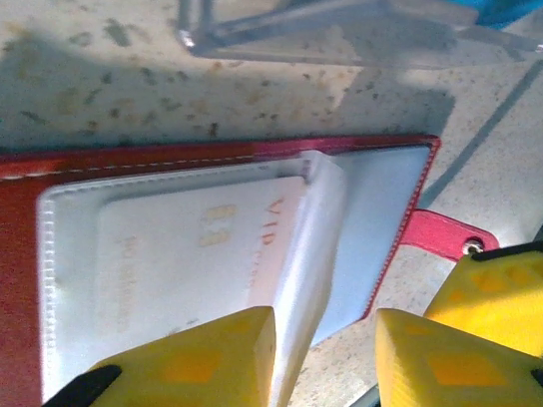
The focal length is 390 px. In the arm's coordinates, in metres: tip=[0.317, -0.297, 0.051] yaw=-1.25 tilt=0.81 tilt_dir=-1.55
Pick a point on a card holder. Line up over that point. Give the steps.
Card holder: pixel (21, 246)
Spot straight below the gripper: (251, 259)
Gap right in the picture ≈ -0.042 m
Gap up in the picture ≈ 0.035 m
Picture right, in the arm's axes = (cos(yaw), sin(yaw)) = (cos(-1.25), sin(-1.25)) = (0.315, -0.949)
Picture up, in the arm's axes = (-sin(yaw), cos(yaw)) = (0.949, 0.315)
Move = gap right × picture right + gap up × picture up = -0.042 × (0.315, -0.949) + 0.035 × (0.949, 0.315) = (0.020, 0.051) m
Target = tip + move = (0.317, -0.297) + (0.020, 0.051) = (0.337, -0.246) m
Distance to move = √(0.020² + 0.051²) = 0.055 m
Lined up to begin with (within 0.02 m)? 0.055 ≥ 0.02, so no
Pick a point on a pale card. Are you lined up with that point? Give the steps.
Pale card: pixel (189, 246)
Spot straight below the gripper: (251, 259)
Gap right in the picture ≈ -0.016 m
Gap up in the picture ≈ 0.017 m
Picture right, in the arm's axes = (cos(yaw), sin(yaw)) = (cos(-1.25), sin(-1.25)) = (0.315, -0.949)
Picture up, in the arm's axes = (-sin(yaw), cos(yaw)) = (0.949, 0.315)
Move = gap right × picture right + gap up × picture up = -0.016 × (0.315, -0.949) + 0.017 × (0.949, 0.315) = (0.011, 0.021) m
Target = tip + move = (0.317, -0.297) + (0.011, 0.021) = (0.328, -0.276) m
Distance to move = √(0.011² + 0.021²) = 0.024 m
Lined up (within 0.02 m)? 0.024 ≥ 0.02, so no
